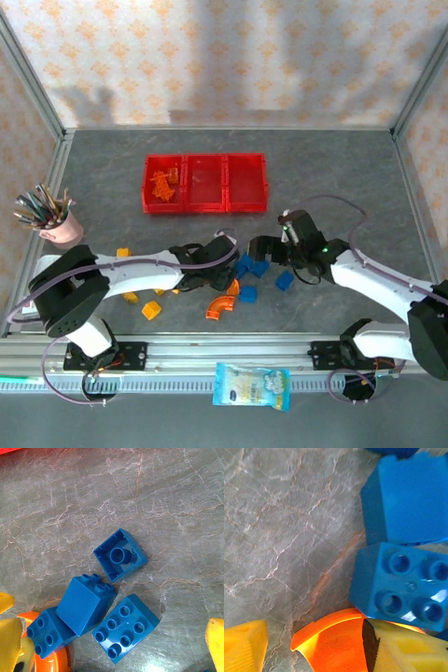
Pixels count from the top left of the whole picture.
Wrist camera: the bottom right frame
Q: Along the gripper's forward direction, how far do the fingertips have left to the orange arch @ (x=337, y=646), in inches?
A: The along-axis distance from the fingertips to the orange arch @ (x=337, y=646) works out to 0.3 inches.
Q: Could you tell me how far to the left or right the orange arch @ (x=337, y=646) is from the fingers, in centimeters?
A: With respect to the gripper tips, the lateral displacement of the orange arch @ (x=337, y=646) is 1.4 centimeters right.
